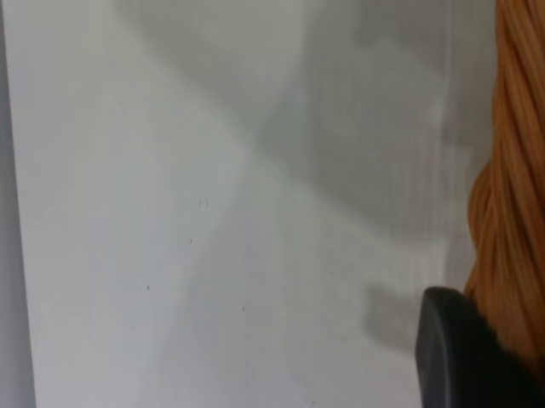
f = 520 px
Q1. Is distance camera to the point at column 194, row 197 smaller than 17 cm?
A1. no

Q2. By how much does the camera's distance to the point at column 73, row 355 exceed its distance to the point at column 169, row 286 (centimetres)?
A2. 4.2 cm

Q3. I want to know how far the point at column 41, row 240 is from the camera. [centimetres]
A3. 32.4 cm

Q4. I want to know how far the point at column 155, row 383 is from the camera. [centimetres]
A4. 29.1 cm

